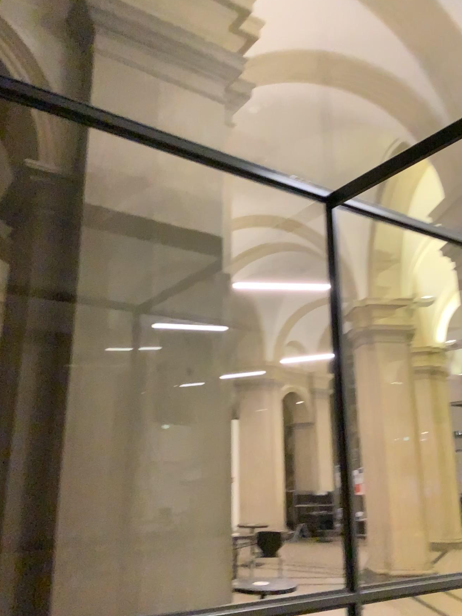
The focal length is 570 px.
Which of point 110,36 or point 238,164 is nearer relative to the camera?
point 110,36

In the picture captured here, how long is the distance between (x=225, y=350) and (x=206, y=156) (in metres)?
1.15

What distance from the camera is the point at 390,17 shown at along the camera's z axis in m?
2.03

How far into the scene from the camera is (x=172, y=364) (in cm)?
294

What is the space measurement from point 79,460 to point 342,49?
2.06m

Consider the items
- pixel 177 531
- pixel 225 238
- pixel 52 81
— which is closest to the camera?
pixel 52 81

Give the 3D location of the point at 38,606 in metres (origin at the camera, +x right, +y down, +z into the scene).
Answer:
(-0.81, 1.25, 2.39)

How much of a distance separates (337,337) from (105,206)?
1.41 meters

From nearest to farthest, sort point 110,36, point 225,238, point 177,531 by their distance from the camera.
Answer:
point 110,36, point 177,531, point 225,238

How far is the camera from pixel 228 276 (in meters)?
3.58

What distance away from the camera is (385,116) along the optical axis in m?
2.61

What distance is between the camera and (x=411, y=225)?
367 centimetres

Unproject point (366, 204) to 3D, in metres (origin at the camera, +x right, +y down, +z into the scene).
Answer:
(0.81, -0.62, 3.40)

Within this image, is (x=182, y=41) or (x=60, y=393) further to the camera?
(x=60, y=393)

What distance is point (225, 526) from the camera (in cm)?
310

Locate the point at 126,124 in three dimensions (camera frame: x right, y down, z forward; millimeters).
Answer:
(-486, -856, 2627)

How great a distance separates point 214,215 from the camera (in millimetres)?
3435

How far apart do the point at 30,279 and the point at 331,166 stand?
1713mm

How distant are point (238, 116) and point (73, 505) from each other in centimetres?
190

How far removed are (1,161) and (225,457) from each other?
1.99m

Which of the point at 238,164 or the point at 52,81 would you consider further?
the point at 238,164

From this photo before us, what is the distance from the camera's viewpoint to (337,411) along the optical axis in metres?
2.92

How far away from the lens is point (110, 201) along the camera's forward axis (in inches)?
116
